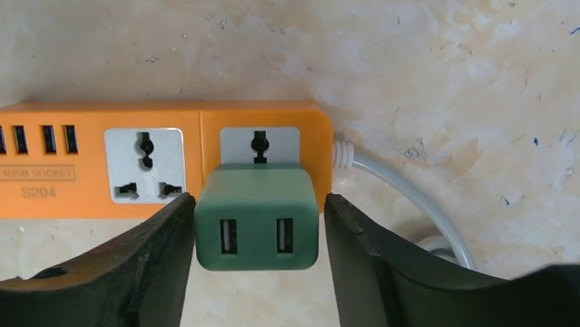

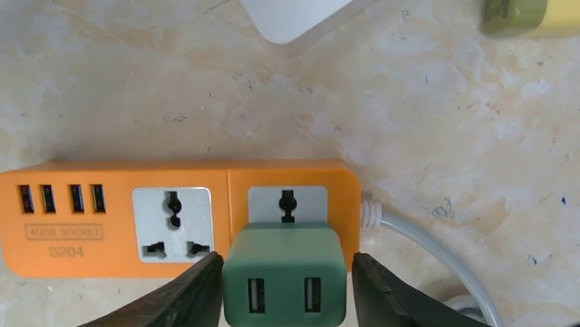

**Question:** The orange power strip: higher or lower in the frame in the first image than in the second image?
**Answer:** higher

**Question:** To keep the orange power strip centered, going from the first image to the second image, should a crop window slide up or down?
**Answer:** down

